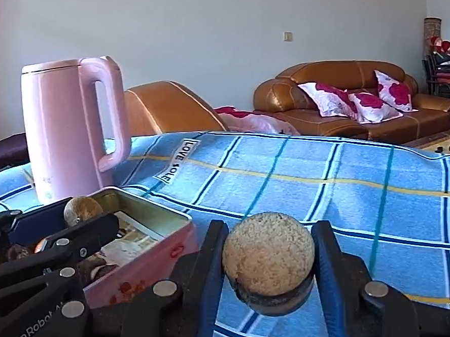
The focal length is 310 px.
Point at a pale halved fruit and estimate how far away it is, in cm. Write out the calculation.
Location: (269, 253)
Edges: (222, 264), (313, 264)
Size in the image = 313 - 222 = 91 px
Real size: about 3.0 cm
Depth = focal length * real size / size in the image = 310 * 3.0 / 91 = 10.2 cm
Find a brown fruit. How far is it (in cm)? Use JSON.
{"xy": [82, 209], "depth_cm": 16.2}
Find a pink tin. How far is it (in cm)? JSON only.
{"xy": [157, 251], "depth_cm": 23.5}
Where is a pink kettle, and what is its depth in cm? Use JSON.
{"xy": [71, 129], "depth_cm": 38.6}
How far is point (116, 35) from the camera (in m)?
2.018
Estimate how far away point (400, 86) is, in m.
2.979
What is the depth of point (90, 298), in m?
0.176
